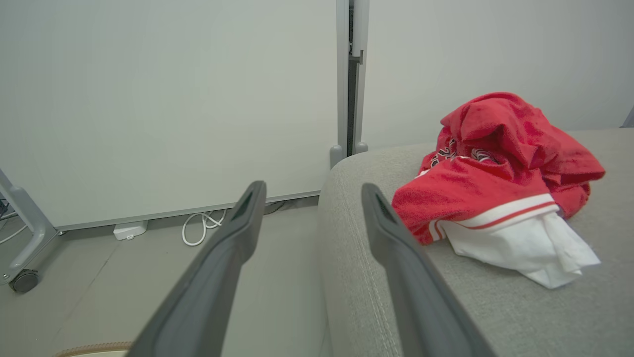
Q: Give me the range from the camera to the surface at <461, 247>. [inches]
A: approx. 9.0 inches
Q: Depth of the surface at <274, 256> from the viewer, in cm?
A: approx. 69.7 centimeters
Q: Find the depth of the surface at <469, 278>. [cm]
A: approx. 21.4 centimeters
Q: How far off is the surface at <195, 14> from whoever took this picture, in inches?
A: approx. 20.1 inches
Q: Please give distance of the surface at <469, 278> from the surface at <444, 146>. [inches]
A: approx. 6.8 inches
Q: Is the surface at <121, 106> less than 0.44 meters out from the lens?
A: no
